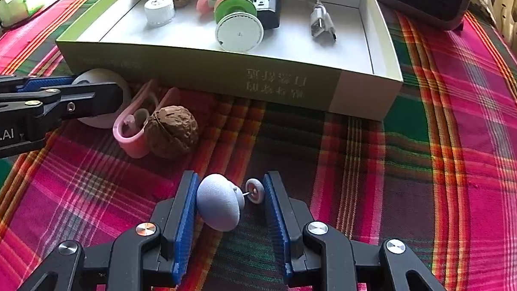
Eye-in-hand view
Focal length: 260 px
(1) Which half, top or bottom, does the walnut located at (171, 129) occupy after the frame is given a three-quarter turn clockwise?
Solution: bottom
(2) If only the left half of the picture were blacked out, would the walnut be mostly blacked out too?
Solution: yes
